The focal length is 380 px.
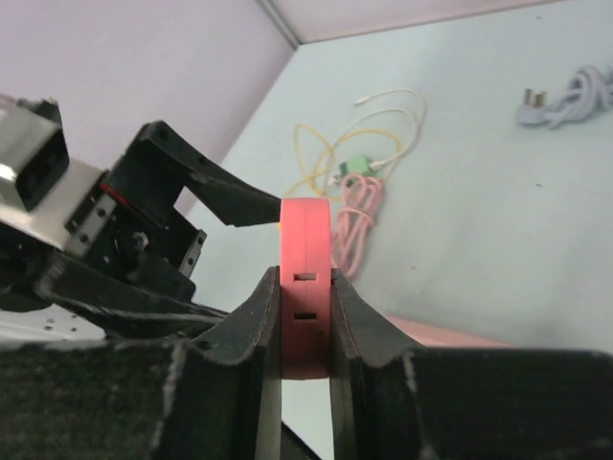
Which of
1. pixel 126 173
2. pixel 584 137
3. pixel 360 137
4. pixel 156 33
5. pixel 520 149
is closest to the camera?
pixel 126 173

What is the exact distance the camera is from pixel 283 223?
0.404 feet

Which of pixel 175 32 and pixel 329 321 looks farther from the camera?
pixel 175 32

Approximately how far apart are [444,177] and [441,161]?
0.030 m

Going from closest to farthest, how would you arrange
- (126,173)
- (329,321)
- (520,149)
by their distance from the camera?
(329,321), (126,173), (520,149)

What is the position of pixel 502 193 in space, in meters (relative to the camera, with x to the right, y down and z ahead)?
(0.229, -0.047, 0.446)

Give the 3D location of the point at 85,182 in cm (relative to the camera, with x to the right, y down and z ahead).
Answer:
(-14.5, -3.2, 23.9)

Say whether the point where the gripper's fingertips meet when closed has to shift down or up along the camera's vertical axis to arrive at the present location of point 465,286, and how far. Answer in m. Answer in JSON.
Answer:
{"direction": "down", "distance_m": 0.043}

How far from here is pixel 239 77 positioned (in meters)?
0.911

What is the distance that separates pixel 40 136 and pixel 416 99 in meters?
0.548

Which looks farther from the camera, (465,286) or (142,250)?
(465,286)

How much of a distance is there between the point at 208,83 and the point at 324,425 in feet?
2.484

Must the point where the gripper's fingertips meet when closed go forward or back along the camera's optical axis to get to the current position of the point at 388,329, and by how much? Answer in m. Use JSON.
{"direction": "back", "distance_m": 0.064}

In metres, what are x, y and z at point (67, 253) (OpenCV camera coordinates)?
(-0.145, 0.013, 0.220)

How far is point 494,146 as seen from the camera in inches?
18.97

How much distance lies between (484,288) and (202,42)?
2.548ft

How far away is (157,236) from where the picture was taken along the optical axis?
27.8 cm

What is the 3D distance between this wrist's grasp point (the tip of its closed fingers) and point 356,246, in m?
0.388

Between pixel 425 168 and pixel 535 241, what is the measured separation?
185 mm

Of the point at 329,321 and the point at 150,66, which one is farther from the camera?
the point at 150,66

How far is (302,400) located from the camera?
47.1 cm

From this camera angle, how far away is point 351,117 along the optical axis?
0.687m

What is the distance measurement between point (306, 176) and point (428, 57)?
0.296 meters

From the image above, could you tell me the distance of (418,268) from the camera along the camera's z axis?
46.4 centimetres

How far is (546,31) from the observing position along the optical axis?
52.3 cm

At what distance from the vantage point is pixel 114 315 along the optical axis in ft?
0.683

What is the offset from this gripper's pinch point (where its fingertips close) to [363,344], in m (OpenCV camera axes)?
(0.012, 0.006, -0.074)
